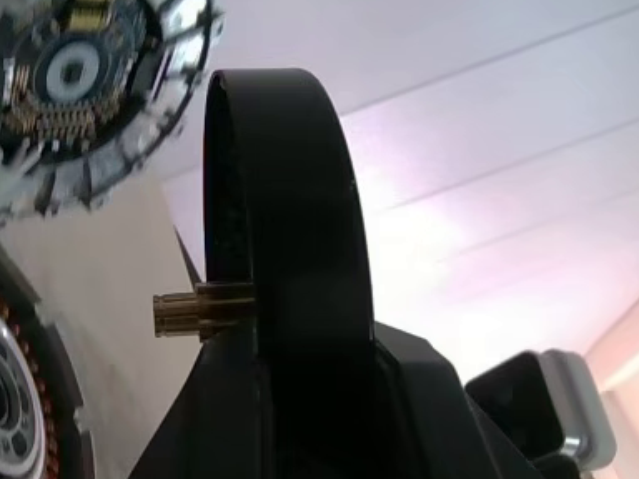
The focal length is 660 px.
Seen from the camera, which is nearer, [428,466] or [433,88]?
[428,466]

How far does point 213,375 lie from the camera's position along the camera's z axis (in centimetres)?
7.2

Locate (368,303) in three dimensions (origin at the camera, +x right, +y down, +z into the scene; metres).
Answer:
(0.006, 0.008, 0.082)

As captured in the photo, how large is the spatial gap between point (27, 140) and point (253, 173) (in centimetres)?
10.4

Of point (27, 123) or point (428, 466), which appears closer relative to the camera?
point (428, 466)

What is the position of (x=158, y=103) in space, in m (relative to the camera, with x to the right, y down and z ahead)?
(-0.047, -0.040, 0.191)

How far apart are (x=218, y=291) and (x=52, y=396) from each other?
0.108 metres

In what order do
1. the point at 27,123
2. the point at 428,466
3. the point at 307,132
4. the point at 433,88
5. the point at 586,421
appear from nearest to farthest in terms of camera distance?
the point at 428,466 < the point at 307,132 < the point at 27,123 < the point at 586,421 < the point at 433,88

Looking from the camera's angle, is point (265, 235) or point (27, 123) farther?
point (27, 123)

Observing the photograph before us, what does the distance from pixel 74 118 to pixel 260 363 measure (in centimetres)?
12.2

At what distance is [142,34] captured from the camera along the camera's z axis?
17.2cm

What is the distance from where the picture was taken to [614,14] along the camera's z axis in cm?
108.2

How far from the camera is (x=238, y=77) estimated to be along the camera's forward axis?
0.100 meters

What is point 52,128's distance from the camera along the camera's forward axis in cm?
16.8

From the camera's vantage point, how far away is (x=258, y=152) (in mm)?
86

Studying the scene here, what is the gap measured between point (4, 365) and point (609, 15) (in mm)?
1125

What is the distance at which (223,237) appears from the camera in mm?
161

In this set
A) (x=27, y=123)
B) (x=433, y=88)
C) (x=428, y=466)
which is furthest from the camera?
(x=433, y=88)

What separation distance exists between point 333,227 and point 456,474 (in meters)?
0.033

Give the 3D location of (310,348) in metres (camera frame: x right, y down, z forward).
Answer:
(-0.001, 0.013, 0.079)

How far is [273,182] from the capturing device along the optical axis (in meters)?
0.084

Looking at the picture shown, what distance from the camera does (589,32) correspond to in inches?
43.31

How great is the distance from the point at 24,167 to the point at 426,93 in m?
0.991
